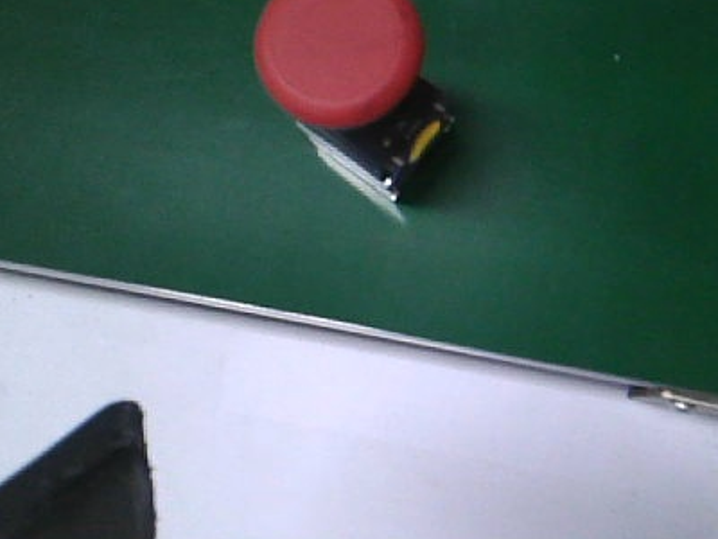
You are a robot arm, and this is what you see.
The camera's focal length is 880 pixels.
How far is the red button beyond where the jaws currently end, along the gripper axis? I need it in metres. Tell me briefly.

0.101 m ahead.

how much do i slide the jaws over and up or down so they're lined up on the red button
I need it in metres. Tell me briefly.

The move is 0.026 m to the left and 0.040 m up.

